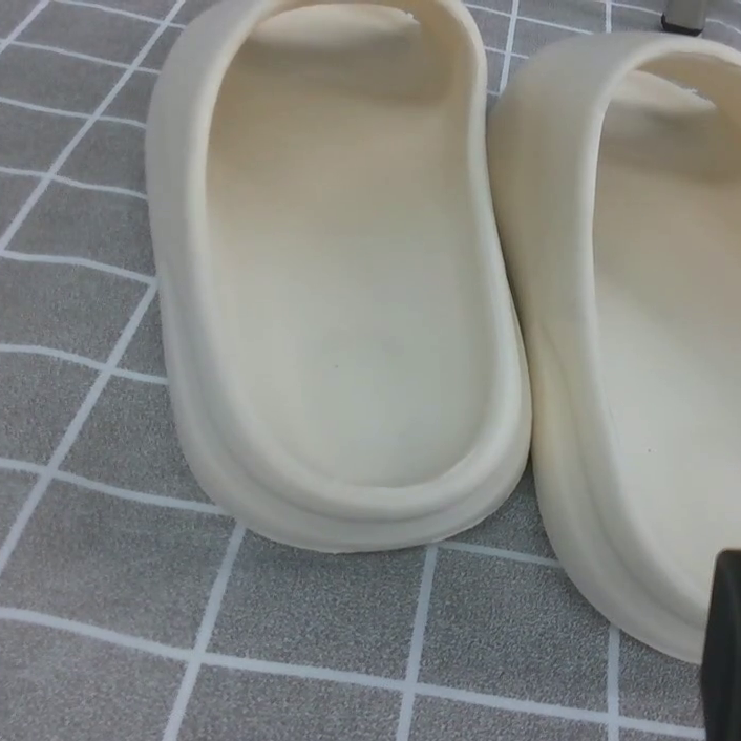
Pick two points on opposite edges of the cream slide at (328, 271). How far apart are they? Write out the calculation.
Actual size ≈ 9.4 cm
Edges: (160, 293), (500, 250)
Size in the image = √((500 - 160)² + (293 - 250)²) = 343 px
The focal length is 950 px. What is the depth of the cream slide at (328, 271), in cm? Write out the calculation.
Depth = focal length · actual size / size in the image = 950 · 9.4 / 343 = 26.0 cm
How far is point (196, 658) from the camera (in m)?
0.214
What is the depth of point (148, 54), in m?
0.383
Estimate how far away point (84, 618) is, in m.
0.216
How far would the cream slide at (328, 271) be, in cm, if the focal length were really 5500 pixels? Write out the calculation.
Depth = focal length · actual size / size in the image = 5500 · 9.4 / 343 = 150.7 cm
